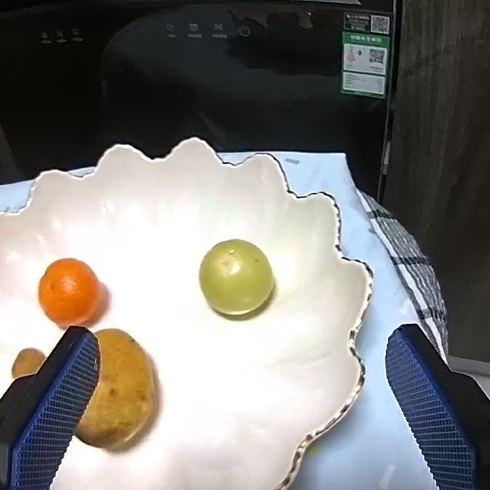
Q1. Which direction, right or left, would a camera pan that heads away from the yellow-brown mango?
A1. right

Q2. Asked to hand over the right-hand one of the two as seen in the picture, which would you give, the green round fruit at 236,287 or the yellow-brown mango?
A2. the green round fruit

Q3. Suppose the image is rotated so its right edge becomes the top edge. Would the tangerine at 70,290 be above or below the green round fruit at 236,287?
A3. below

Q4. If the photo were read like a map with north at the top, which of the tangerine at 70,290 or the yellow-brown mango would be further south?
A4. the yellow-brown mango

